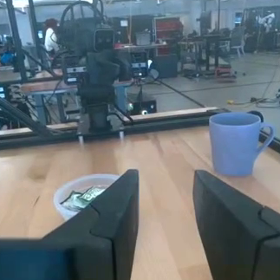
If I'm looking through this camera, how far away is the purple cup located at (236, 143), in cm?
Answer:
48.1 cm
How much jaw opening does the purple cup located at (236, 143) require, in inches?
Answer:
4.3 in
